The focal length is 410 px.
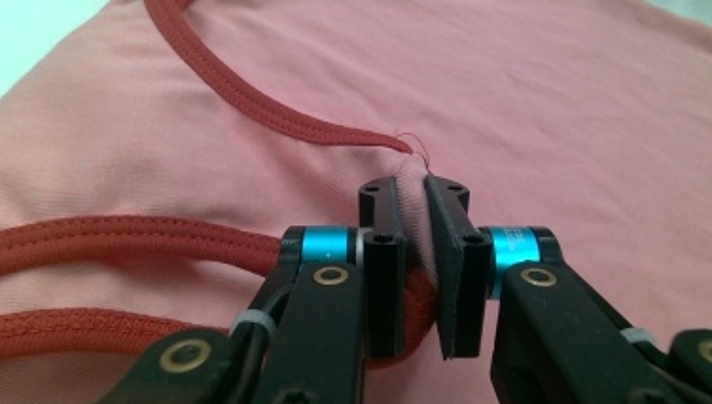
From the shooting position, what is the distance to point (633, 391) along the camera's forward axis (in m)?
0.045

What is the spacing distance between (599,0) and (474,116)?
13.1cm

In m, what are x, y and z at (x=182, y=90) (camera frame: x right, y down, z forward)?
(-0.058, -0.038, 0.141)

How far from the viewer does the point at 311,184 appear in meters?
0.130

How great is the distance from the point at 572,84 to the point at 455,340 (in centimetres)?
14.7

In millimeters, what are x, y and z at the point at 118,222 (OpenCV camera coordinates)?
(-54, 5, 96)

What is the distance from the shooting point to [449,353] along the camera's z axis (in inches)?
3.24

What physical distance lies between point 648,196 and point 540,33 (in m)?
0.092

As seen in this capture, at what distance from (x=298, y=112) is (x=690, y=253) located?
150mm

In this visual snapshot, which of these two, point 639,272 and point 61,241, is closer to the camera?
point 61,241

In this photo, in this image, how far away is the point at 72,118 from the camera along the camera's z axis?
0.403ft

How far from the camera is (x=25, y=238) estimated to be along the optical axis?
0.308 feet

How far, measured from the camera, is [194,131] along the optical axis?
12.8 cm

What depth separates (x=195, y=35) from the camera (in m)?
0.165

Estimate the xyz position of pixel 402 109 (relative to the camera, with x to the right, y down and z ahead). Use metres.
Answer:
(0.018, -0.036, 0.159)

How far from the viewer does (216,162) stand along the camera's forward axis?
12.4cm

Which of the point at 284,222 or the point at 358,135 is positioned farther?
the point at 358,135

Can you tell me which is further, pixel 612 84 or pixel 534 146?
pixel 612 84

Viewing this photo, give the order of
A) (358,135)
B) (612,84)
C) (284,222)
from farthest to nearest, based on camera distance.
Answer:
(612,84)
(358,135)
(284,222)

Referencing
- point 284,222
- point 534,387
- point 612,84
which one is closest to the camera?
point 534,387

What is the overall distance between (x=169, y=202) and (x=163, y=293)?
24 mm

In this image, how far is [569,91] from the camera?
0.576 feet

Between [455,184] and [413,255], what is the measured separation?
0.021 metres
